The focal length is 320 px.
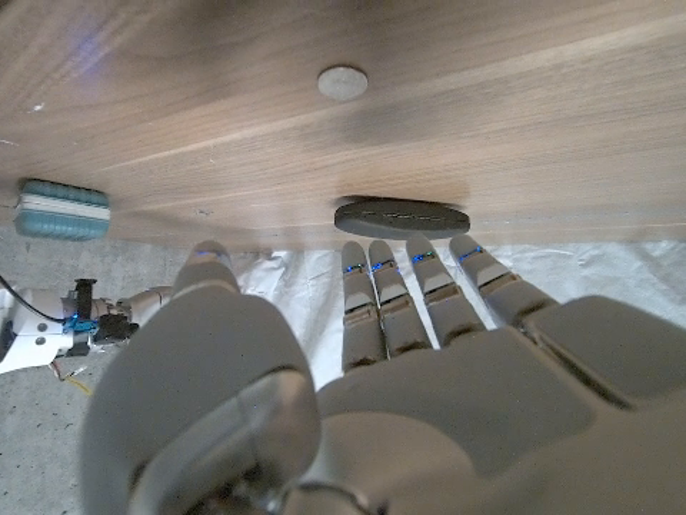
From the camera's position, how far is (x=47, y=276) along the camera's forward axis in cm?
66.1

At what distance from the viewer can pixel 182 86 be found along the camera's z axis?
0.16m

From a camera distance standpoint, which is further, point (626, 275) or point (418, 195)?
point (626, 275)

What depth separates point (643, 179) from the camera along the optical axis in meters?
0.28

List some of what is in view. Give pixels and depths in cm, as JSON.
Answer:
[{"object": "coin", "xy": [343, 82], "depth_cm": 15.3}]

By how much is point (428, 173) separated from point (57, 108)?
256 mm

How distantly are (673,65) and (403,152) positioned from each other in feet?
0.43

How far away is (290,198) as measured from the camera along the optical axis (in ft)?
1.19

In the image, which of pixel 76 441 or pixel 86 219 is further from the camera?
pixel 76 441

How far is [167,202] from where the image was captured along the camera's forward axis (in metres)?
0.40

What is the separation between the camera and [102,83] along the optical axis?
0.505 feet

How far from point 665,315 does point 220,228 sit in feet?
2.61

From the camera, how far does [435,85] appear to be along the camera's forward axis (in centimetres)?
15.5

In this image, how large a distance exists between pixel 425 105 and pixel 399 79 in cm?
2.7

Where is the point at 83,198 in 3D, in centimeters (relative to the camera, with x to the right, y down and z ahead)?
(-28.3, -5.9, 33.3)

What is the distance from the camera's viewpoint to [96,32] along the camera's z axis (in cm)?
12.3

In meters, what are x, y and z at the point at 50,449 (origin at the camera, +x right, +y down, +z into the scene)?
(-0.641, 0.388, 0.644)

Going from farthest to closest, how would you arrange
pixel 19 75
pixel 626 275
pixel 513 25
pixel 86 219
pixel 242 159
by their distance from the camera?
pixel 626 275
pixel 86 219
pixel 242 159
pixel 19 75
pixel 513 25
